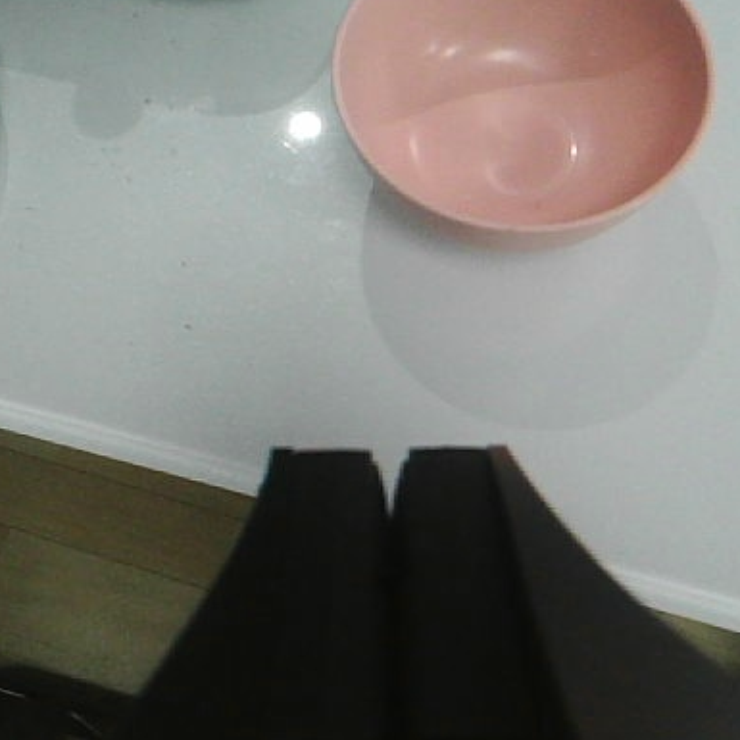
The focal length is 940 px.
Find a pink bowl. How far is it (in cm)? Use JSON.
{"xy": [521, 75], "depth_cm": 38.7}
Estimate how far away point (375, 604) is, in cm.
8.4
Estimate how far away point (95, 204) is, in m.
0.381
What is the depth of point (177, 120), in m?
0.398
